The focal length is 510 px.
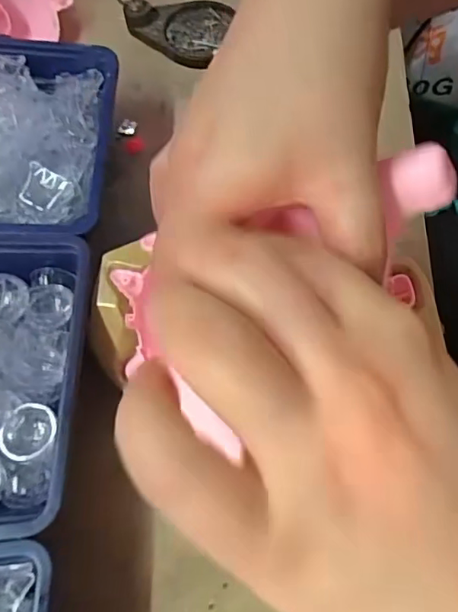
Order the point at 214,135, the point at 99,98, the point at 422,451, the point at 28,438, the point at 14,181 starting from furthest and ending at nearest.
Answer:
the point at 99,98 → the point at 14,181 → the point at 28,438 → the point at 214,135 → the point at 422,451

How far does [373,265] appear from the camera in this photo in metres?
0.151

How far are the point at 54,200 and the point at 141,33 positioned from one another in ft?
0.628

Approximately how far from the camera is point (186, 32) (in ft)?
1.362

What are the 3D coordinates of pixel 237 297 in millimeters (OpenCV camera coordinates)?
(3, -2, 116)

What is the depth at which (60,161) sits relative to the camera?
0.318 meters

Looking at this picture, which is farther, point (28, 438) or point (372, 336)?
point (28, 438)

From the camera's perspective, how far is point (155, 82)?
0.405 m

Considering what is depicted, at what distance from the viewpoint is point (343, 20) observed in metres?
0.141

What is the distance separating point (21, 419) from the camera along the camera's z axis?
0.886ft

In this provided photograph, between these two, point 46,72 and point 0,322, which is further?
point 46,72

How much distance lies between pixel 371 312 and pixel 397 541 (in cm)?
5.0

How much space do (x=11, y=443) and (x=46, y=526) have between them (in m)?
0.045

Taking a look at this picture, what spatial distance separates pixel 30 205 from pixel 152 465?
245 millimetres

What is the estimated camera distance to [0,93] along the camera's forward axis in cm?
32.5

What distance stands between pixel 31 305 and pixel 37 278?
1.7 cm

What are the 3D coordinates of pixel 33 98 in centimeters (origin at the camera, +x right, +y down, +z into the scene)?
(-11.0, -12.3, 32.3)

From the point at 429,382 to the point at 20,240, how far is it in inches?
9.53

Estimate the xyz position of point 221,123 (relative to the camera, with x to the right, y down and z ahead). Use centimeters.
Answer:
(-0.1, -5.5, 15.3)

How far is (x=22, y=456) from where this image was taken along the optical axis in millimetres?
262

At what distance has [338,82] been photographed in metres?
0.140

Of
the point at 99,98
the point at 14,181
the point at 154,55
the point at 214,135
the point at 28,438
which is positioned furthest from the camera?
the point at 154,55

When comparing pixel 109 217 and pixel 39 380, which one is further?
pixel 109 217
